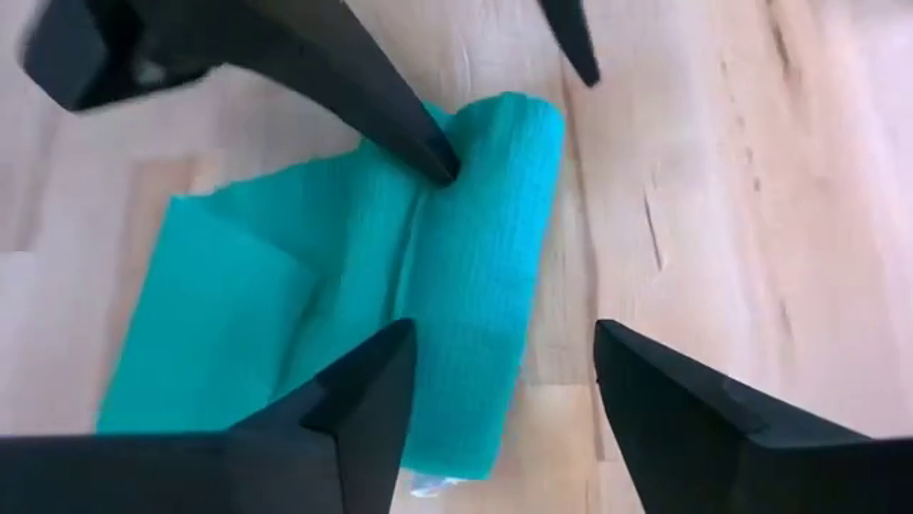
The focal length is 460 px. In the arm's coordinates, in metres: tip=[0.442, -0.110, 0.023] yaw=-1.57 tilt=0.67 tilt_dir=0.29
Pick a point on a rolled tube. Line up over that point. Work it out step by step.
Rolled tube: at (491, 271)
Going straight down, the gripper lands at: (519, 345)
Gap right in the picture ~ -0.007 m
Gap up in the picture ~ 0.020 m
Picture right, in the arm's axes = (cos(yaw), sin(yaw)) = (cos(-1.57), sin(-1.57)) = (0.001, -1.000)
Picture up, in the arm's axes = (-sin(yaw), cos(yaw)) = (1.000, 0.001)
Move = gap right * picture right + gap up * picture up = -0.007 * (0.001, -1.000) + 0.020 * (1.000, 0.001) = (0.020, 0.007) m
Target = tip + move = (0.442, -0.110) + (0.020, 0.007) = (0.462, -0.103) m
Distance to move = sqrt(0.020**2 + 0.007**2) = 0.021 m
Already lined up (within 0.02 m)? 0.021 >= 0.02, so no
